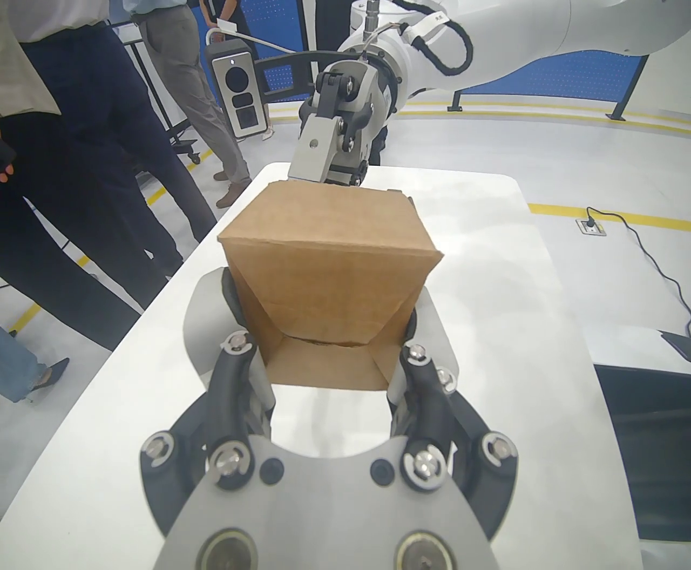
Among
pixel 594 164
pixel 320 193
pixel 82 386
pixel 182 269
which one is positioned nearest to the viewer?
pixel 320 193

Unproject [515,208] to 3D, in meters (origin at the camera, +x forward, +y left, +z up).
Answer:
(0.486, -0.359, 0.157)

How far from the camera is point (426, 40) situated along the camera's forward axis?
185 millimetres

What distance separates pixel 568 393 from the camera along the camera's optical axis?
0.266 metres

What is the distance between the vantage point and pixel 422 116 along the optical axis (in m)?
2.487

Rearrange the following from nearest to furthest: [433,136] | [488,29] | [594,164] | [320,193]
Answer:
1. [320,193]
2. [488,29]
3. [594,164]
4. [433,136]

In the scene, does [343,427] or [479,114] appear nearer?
[343,427]

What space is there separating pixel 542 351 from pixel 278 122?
3227mm

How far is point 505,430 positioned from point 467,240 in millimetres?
299

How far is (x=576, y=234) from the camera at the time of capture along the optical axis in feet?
4.123

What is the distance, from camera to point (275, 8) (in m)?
2.141

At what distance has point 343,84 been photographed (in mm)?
157

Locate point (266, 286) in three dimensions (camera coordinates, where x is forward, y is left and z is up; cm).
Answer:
(9.7, 2.4, 0.1)

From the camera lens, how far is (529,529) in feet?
0.642

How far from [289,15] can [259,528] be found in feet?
10.856

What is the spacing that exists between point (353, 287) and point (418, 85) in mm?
272

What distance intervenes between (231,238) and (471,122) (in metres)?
2.990

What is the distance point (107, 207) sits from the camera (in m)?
0.634

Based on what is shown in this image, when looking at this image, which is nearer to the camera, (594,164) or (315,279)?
(315,279)

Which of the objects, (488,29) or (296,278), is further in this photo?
(488,29)

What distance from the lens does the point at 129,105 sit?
2.867 feet

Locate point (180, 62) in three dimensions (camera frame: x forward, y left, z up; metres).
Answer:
(1.115, 0.694, 1.050)

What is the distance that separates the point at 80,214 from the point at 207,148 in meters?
2.387
